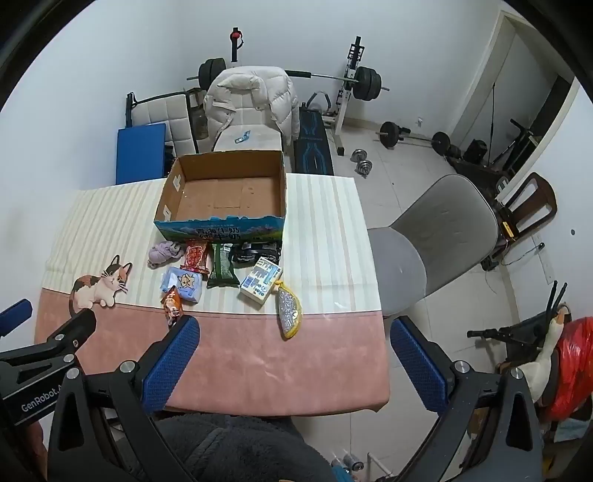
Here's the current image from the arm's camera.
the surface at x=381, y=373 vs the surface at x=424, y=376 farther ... the surface at x=381, y=373
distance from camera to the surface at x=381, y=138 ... 212cm
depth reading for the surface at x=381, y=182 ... 182cm
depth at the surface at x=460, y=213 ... 74cm
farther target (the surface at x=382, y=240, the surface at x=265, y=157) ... the surface at x=382, y=240
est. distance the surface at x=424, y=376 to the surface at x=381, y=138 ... 256cm
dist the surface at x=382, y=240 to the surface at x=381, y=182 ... 103cm
